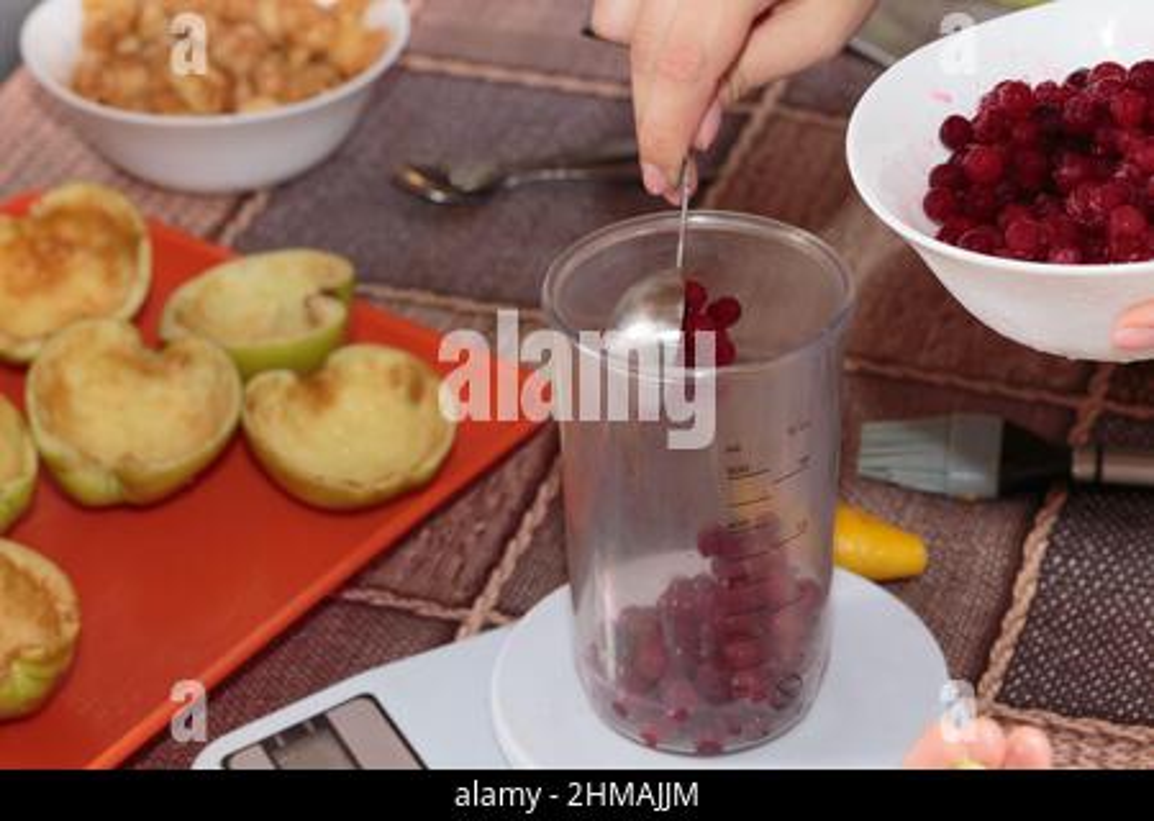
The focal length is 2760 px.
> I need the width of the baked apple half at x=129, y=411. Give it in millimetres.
Around 67 millimetres
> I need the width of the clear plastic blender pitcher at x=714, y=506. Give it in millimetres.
Around 73 millimetres
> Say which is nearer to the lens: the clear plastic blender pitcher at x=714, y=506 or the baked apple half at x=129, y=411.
The clear plastic blender pitcher
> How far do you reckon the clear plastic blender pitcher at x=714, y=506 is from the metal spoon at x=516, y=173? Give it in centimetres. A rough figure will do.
Around 30 centimetres
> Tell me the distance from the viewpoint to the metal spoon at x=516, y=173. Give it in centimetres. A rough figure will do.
Around 102 centimetres
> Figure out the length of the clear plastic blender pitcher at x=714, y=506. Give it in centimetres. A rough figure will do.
Around 15 centimetres
